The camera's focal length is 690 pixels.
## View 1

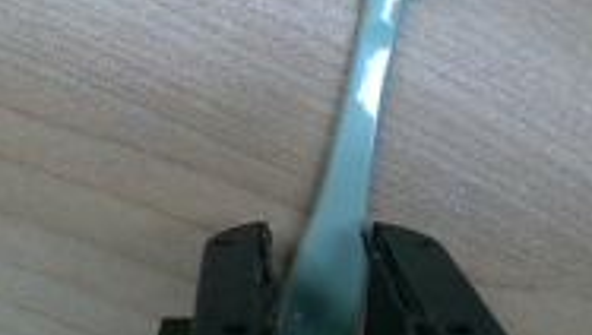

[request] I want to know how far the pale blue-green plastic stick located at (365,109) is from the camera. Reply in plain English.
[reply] The distance from the camera to the pale blue-green plastic stick located at (365,109) is 4.4 inches.
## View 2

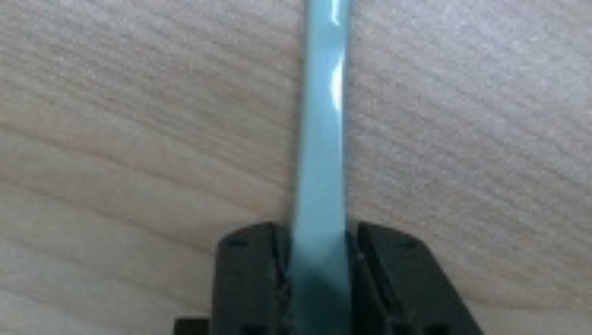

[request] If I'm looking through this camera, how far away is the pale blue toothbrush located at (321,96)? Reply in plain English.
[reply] The pale blue toothbrush located at (321,96) lies at roughly 4.1 inches from the camera.
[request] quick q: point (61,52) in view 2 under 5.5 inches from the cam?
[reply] Yes.
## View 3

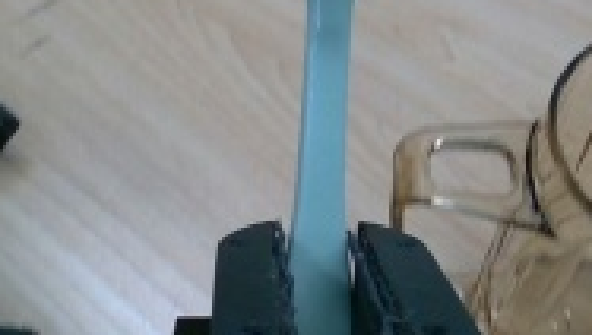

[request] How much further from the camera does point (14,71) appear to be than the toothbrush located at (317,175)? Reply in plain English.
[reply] In this image, point (14,71) is behind the toothbrush located at (317,175) by roughly 8.0 inches.
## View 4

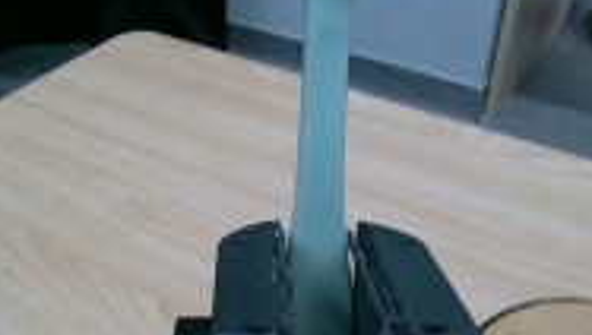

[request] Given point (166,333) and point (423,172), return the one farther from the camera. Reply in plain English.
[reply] Seen from the camera, of point (166,333) and point (423,172) the further one is point (423,172).
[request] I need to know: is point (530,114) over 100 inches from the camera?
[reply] No.
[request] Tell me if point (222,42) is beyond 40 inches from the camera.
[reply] Yes.
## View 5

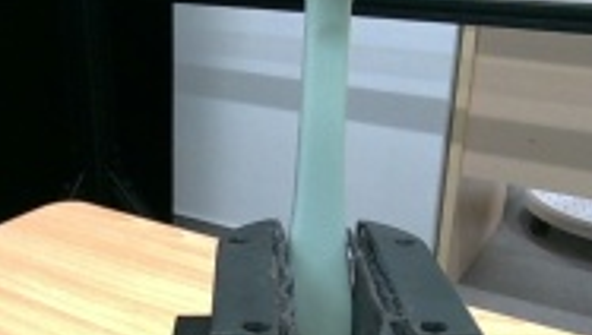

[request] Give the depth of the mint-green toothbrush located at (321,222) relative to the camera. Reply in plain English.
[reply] Along the camera's viewing axis, the mint-green toothbrush located at (321,222) is 4.0 inches out.
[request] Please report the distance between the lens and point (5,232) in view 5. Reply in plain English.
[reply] Along the camera's viewing axis, point (5,232) in view 5 is 19.7 inches out.
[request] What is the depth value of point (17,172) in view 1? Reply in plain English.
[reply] Point (17,172) in view 1 sits 4.4 inches from the camera.
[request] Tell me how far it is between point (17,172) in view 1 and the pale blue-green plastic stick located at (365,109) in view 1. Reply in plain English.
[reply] The segment joining point (17,172) in view 1 and the pale blue-green plastic stick located at (365,109) in view 1 has a length of 2.3 inches.
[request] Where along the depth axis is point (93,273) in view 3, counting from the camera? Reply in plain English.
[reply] The estimated depth of point (93,273) in view 3 from the camera is 9.5 inches.
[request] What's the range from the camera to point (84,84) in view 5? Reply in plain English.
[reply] Point (84,84) in view 5 sits 58.9 inches from the camera.
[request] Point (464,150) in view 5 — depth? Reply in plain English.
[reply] The camera sees point (464,150) in view 5 at a depth of 60.5 inches.
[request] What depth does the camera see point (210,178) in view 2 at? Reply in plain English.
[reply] The estimated depth of point (210,178) in view 2 from the camera is 4.2 inches.
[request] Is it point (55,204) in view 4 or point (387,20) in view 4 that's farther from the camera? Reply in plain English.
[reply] Between point (55,204) in view 4 and point (387,20) in view 4, the object deeper in the scene is point (387,20) in view 4.
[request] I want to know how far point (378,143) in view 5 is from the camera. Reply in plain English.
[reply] The distance between the camera and point (378,143) in view 5 comes out to 62.4 inches.
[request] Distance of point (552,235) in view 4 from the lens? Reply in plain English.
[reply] Relative to the camera, point (552,235) in view 4 sits at a depth of 14.9 inches.
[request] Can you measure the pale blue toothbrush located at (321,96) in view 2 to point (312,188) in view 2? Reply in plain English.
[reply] Going straight from the pale blue toothbrush located at (321,96) in view 2 to point (312,188) in view 2 covers 0.6 inches.
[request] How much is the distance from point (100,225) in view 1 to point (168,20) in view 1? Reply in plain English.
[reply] The distance from point (100,225) in view 1 to point (168,20) in view 1 is 1.4 inches.
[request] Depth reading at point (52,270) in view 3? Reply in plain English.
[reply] Point (52,270) in view 3 has a depth from the camera of 9.6 inches.
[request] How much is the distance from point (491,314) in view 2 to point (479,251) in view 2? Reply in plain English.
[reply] The direct distance between point (491,314) in view 2 and point (479,251) in view 2 works out to 0.4 inches.
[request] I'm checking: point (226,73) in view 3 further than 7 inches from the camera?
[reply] Yes.
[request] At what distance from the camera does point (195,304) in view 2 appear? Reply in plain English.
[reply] Seen from the camera, point (195,304) in view 2 lies at a depth of 4.3 inches.
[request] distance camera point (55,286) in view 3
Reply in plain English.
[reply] Seen from the camera, point (55,286) in view 3 lies at a depth of 9.4 inches.
